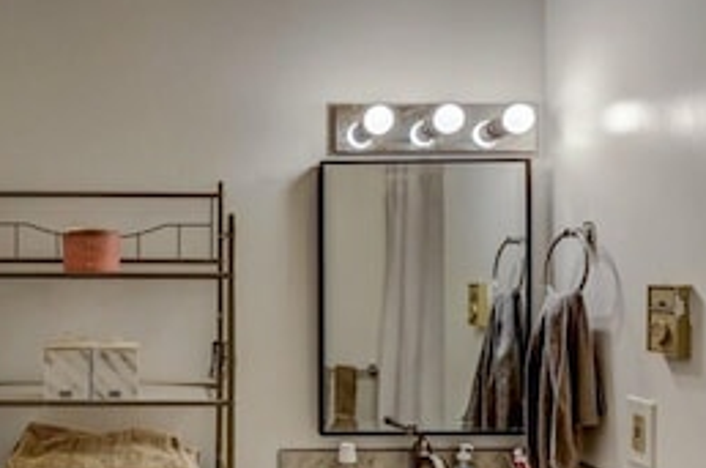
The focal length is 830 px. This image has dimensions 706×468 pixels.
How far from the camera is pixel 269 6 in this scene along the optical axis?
2.05 metres

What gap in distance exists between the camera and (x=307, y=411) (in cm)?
202

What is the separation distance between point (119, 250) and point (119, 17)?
1.98 feet

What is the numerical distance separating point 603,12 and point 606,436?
89 cm

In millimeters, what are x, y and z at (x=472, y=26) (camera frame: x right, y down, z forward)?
(259, -495, 2167)

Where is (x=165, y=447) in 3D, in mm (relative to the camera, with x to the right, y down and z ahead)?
(-404, 462, 1723)

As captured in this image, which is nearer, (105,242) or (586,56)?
(105,242)

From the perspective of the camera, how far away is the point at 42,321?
1.87m

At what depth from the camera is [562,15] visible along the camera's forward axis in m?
2.14

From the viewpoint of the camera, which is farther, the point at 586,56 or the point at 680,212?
the point at 586,56

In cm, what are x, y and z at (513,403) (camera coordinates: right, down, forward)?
(36, 41, 208)

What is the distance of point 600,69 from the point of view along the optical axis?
6.48 ft

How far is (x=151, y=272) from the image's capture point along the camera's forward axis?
1.86 meters

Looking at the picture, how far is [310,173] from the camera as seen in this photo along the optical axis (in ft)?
6.73

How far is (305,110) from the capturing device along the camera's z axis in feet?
6.76

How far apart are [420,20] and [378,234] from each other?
53cm

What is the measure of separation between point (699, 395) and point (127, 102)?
4.32 ft

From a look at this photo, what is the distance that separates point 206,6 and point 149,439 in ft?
3.41

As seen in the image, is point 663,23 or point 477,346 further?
point 477,346

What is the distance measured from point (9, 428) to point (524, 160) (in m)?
1.39

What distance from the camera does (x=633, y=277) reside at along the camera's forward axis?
6.03 feet
